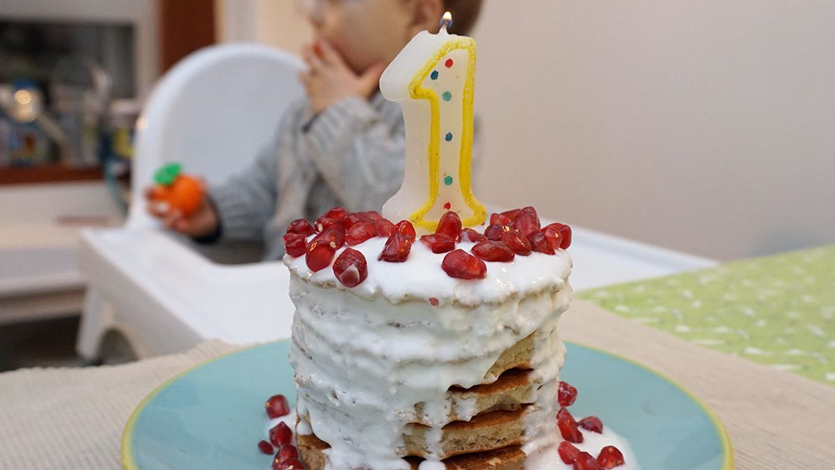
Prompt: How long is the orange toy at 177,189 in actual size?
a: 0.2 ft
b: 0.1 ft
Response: a: 0.2 ft

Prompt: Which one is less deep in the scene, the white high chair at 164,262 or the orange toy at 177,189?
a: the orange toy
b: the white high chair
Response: b: the white high chair

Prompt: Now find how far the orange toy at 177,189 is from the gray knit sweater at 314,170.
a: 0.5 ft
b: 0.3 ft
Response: a: 0.5 ft

